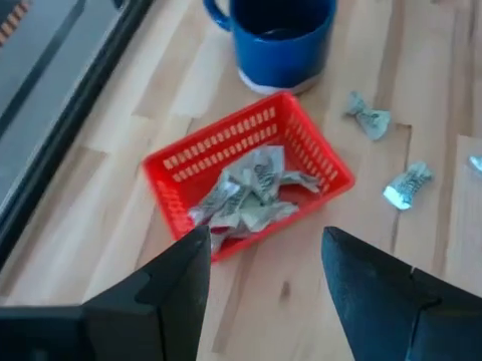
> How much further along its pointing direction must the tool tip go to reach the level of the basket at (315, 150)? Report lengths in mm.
190 millimetres
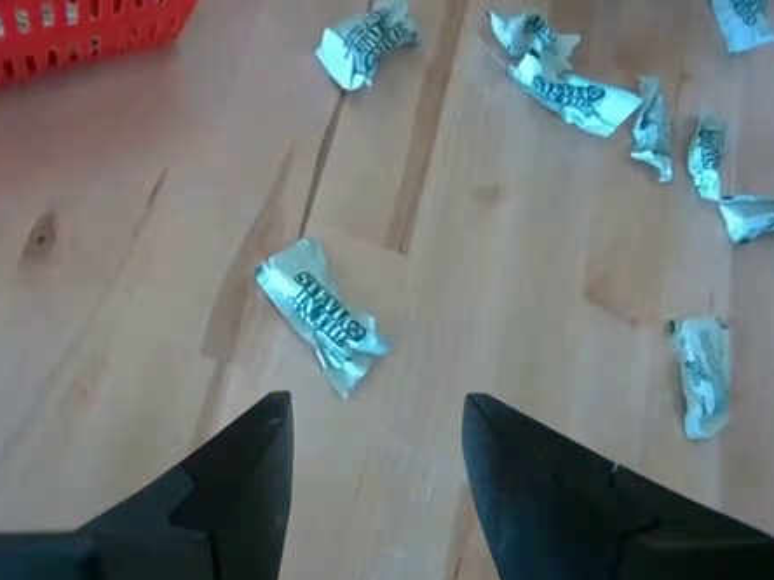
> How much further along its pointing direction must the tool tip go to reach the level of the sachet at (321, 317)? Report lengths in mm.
93 millimetres
